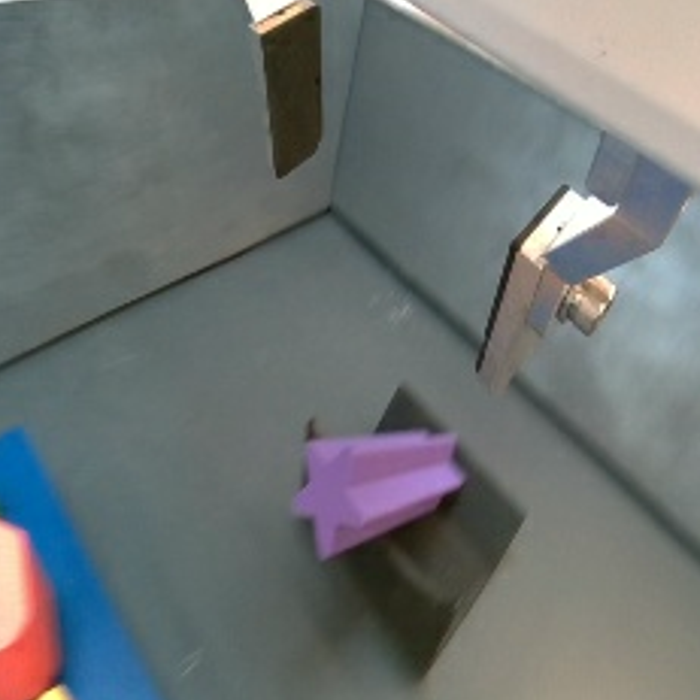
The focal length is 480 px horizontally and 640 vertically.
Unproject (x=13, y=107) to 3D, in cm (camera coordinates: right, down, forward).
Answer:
(-27.7, -15.0, 38.7)

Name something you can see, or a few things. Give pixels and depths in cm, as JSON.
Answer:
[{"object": "fixture", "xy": [446, 571], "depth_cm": 33.1}]

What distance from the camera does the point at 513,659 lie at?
1.019 ft

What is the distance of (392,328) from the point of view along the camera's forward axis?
47.8 centimetres

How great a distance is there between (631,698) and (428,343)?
0.26 meters

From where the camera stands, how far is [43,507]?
273mm

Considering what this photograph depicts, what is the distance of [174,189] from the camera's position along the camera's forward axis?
46.3 centimetres

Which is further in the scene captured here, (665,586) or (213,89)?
(213,89)

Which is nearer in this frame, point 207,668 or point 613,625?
point 207,668

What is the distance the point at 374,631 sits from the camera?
30.9cm

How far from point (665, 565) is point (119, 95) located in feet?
1.82

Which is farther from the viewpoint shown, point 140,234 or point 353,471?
point 140,234

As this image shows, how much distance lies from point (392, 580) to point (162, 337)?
267 millimetres

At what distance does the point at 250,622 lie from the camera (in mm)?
302

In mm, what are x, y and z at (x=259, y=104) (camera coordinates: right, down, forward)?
(-99, -202, 515)

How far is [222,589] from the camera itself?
0.31 metres

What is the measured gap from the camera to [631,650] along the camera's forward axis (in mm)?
325

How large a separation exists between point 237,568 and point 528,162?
0.40 m
